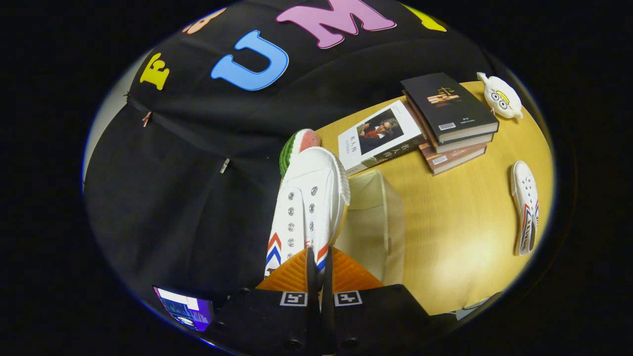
Which object, the watermelon-slice toy at 294,145 or the spot at pixel 189,216, has more distance to the camera?
The spot at pixel 189,216.
Is the spot at pixel 266,297 farther from the camera than the cream storage box at 375,222, or is it the other way around?
The cream storage box at 375,222.
Please identify which of the spot at pixel 324,67 and the spot at pixel 454,171 is nearest the camera.
The spot at pixel 454,171.
Is the spot at pixel 370,66 more distant from the camera than 260 millimeters?
Yes.
